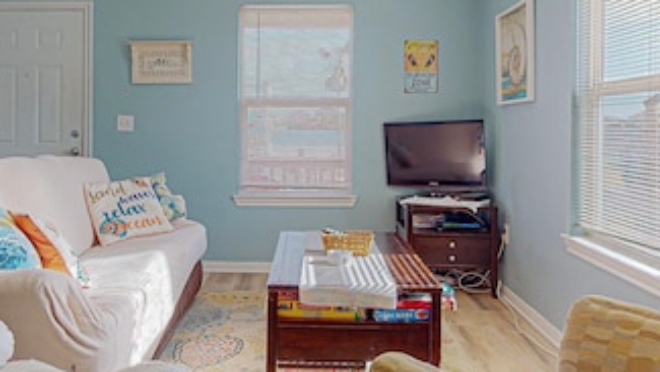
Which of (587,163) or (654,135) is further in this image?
(587,163)

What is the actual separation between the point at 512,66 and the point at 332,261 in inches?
82.0

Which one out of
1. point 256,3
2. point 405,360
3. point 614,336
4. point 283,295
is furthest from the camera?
point 256,3

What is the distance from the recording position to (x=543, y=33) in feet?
11.5

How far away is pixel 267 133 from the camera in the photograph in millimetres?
4727

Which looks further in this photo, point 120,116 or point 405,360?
point 120,116

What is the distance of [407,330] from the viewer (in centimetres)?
242

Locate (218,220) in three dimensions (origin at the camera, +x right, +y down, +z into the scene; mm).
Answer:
(-899, 270, 4711)

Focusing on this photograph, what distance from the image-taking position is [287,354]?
7.83ft

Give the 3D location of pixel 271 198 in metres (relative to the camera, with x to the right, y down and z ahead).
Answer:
(-0.48, 0.09, 4.71)

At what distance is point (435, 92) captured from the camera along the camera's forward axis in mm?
4755

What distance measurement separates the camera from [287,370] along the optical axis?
2.86m

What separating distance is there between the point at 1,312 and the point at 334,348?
1218 millimetres

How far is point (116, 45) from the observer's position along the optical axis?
177 inches

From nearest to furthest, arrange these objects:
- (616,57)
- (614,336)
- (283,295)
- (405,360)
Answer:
(405,360) → (614,336) → (283,295) → (616,57)

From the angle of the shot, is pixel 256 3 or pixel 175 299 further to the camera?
pixel 256 3

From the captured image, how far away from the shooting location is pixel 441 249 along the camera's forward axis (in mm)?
4225

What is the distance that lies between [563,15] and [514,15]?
777 mm

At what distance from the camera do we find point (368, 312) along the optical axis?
239 centimetres

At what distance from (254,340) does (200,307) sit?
2.18 ft

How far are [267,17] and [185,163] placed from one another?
133 centimetres

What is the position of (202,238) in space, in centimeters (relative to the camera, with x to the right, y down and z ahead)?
(-83, 33, 378)

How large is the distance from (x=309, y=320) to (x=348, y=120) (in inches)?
103
